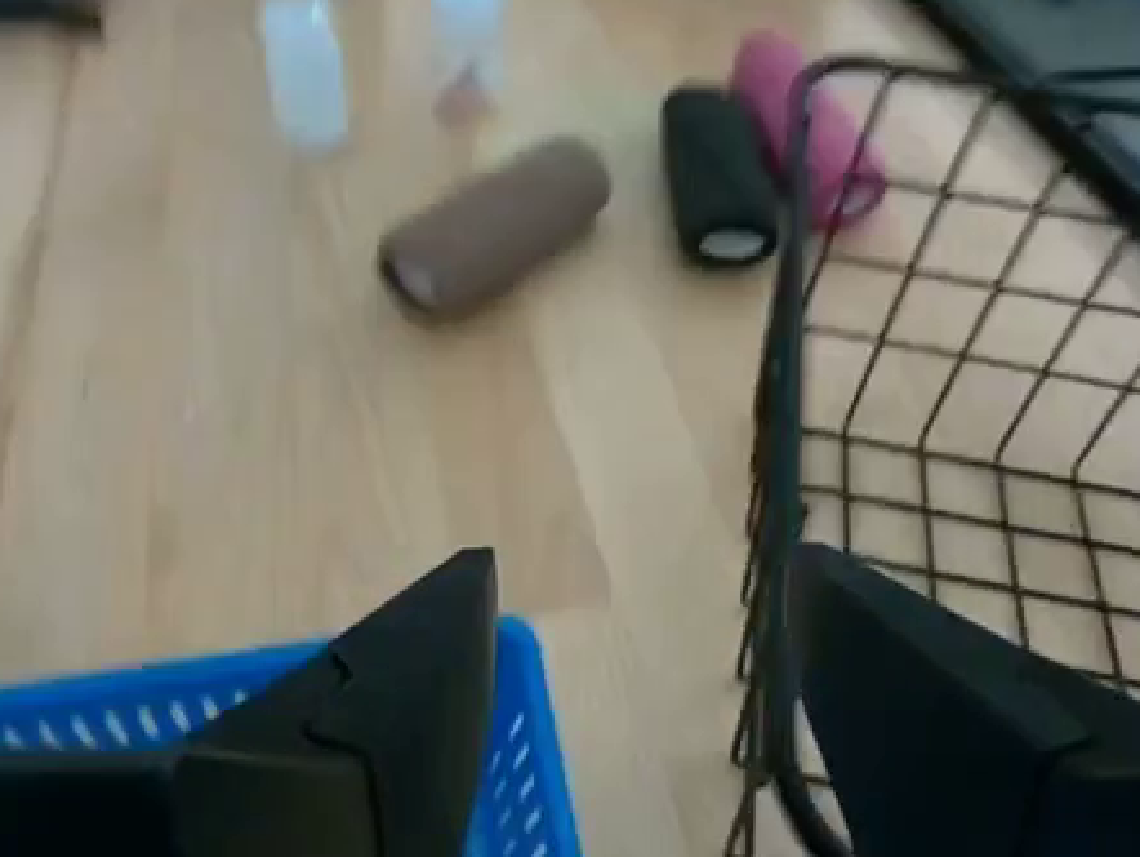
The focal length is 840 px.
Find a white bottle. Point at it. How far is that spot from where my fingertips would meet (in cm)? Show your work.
Where the fingertips would meet: at (639, 577), depth ≈ 10.9 cm
White bottle: at (300, 34), depth ≈ 35.4 cm
Forward = object depth - fingertip depth = 35.4 - 10.9 = 24.5 cm
Right of the fingertips ≈ -12.1 cm
Down from the fingertips ≈ -18.9 cm
Total distance = √(forward² + right² + down²) = √(24.5² + (-12.1)² + (-18.9)²) = 33.2 cm
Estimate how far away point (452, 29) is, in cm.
40.0
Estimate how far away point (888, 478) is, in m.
0.297
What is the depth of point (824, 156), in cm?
36.7
